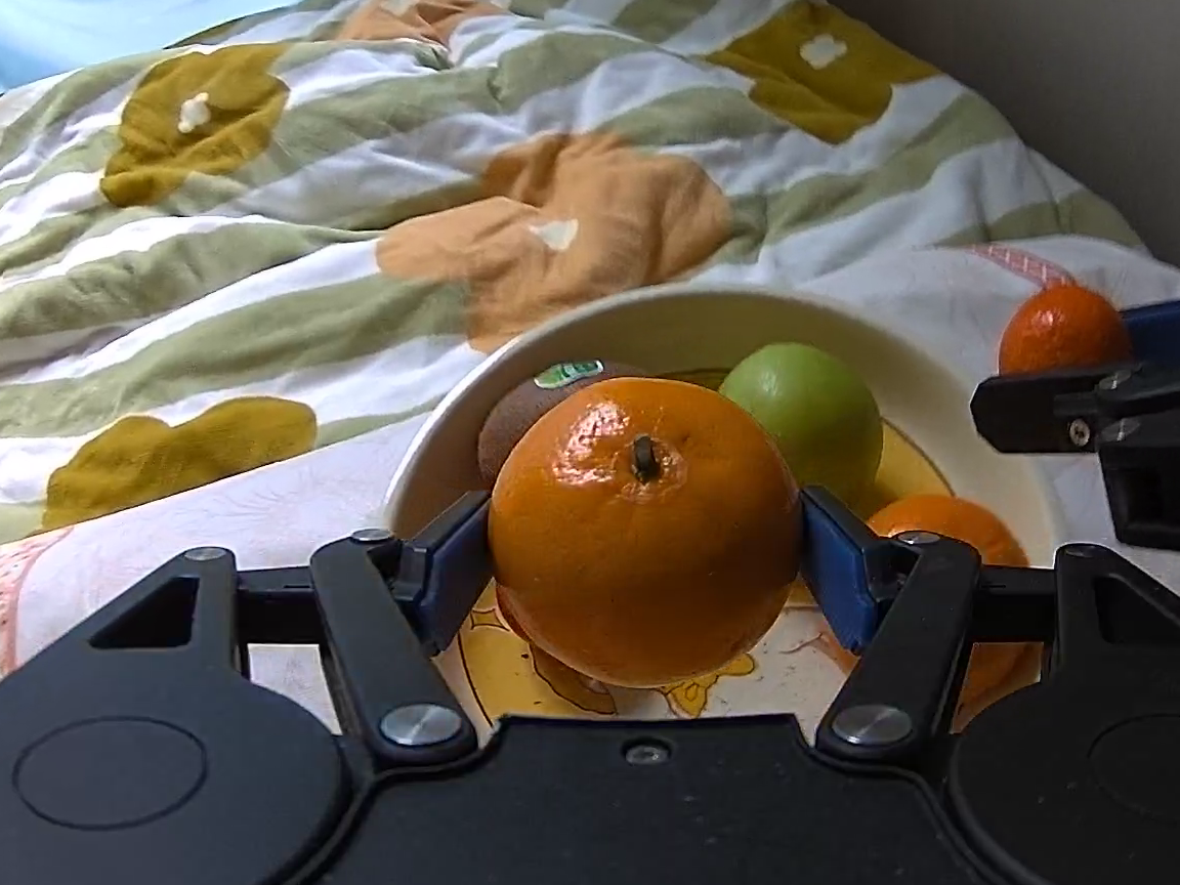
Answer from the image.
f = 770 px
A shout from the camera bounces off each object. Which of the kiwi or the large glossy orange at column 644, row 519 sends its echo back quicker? the large glossy orange
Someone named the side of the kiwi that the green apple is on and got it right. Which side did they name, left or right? right
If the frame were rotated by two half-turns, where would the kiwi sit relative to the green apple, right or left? left
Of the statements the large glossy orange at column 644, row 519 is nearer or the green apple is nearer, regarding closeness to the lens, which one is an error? the green apple is nearer
